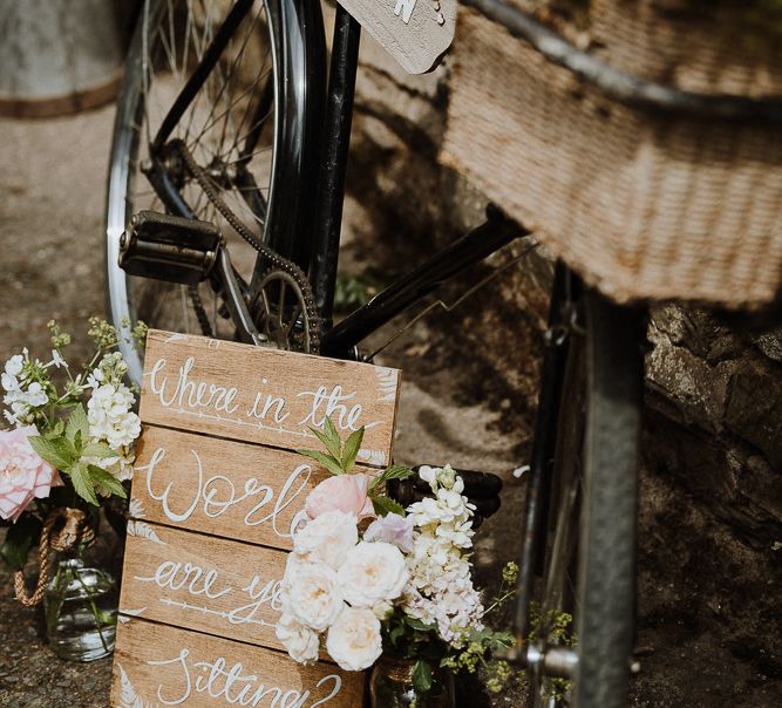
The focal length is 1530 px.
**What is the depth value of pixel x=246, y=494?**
approximately 5.3 ft

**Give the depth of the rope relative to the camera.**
approximately 5.5 ft

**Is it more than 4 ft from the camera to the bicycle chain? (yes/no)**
yes

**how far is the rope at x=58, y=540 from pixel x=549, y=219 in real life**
approximately 2.4 ft

